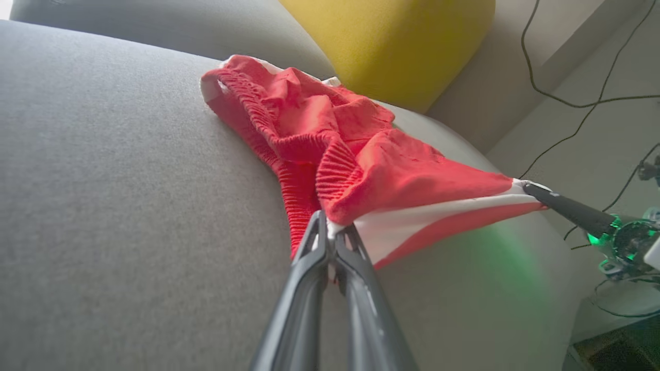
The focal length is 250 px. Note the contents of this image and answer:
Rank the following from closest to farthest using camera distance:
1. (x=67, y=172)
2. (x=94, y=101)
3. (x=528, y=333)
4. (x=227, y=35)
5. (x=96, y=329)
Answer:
(x=96, y=329), (x=67, y=172), (x=94, y=101), (x=528, y=333), (x=227, y=35)

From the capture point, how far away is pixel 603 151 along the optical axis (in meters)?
0.661

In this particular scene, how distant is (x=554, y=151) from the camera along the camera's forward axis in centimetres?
74.9

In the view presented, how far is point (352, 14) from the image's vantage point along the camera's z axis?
2.078 feet

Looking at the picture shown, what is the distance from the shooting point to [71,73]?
6.41 inches

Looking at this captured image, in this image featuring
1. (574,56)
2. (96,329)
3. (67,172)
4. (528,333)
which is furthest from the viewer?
(574,56)

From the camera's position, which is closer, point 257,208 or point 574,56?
point 257,208

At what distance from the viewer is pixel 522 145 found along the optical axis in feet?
2.674

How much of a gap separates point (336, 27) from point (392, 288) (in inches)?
28.48

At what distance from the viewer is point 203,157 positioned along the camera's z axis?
0.553 ft

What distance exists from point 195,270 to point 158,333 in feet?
0.098

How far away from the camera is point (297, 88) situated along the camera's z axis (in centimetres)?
19.5

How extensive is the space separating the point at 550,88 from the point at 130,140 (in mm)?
1007

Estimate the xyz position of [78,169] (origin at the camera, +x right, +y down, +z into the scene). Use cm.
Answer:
(-13.1, -1.4, 12.4)

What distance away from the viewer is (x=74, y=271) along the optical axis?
0.323ft

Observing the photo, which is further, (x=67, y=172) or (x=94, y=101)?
(x=94, y=101)

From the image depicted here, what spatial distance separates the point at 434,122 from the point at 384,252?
0.581 m

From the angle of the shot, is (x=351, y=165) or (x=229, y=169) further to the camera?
(x=229, y=169)

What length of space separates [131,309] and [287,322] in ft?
0.276

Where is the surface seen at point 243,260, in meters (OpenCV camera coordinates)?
(-0.048, 0.035, 0.137)

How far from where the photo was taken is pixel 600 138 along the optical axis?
26.15 inches

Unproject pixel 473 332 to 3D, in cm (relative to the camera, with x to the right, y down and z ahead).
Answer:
(11.2, 10.7, 19.6)

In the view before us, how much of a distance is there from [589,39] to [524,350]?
2.741ft
